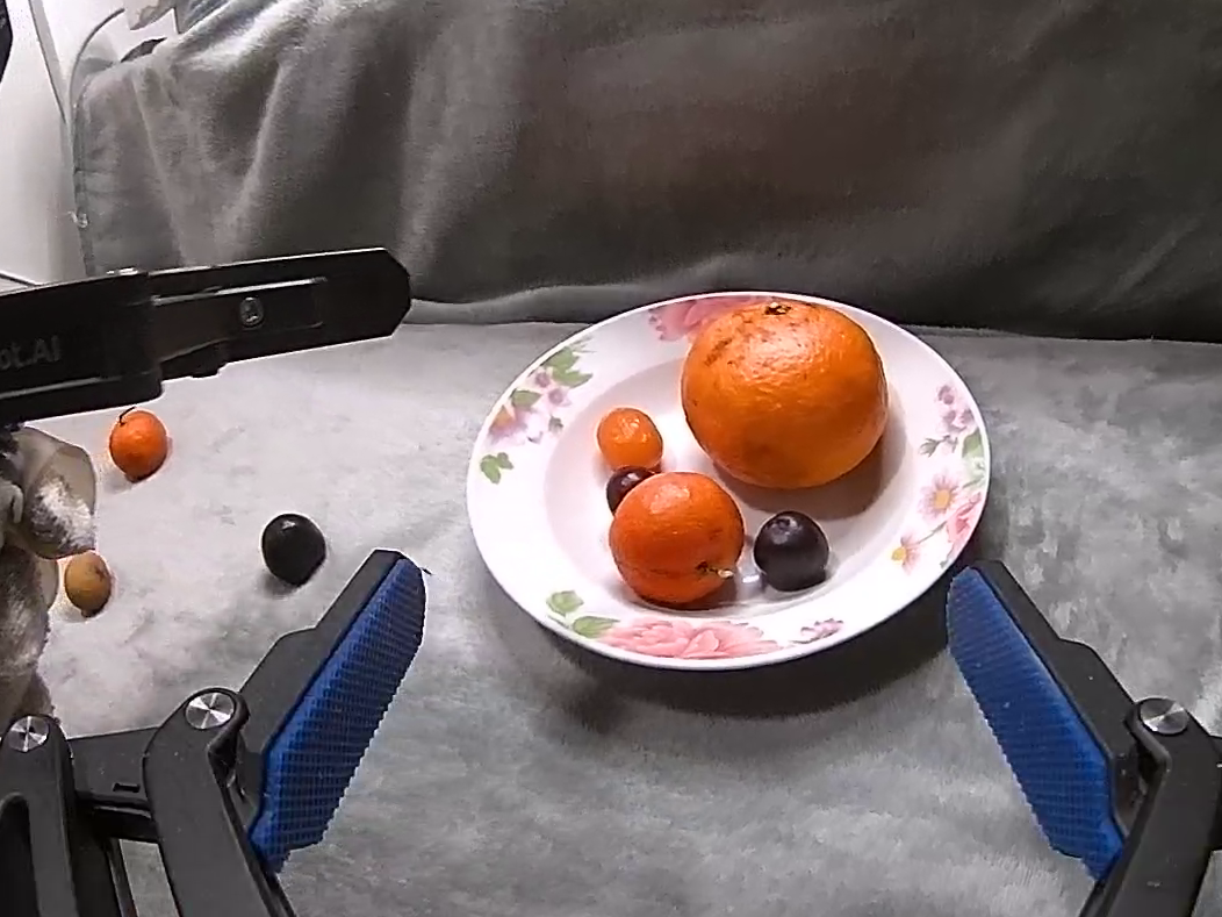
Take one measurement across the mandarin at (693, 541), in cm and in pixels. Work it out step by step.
Physical size ~ 4.1 cm
Endpoints: (608, 541), (746, 541)
Apparent size = 746 - 608 = 138 px
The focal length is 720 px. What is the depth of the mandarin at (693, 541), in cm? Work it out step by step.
Distance from the camera = focal length * physical size / apparent size = 720 * 4.1 / 138 = 21.4 cm
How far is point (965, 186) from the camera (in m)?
0.287
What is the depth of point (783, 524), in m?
0.214
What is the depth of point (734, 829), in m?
0.158
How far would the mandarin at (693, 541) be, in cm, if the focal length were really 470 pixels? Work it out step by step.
Distance from the camera = focal length * physical size / apparent size = 470 * 4.1 / 138 = 14.0 cm
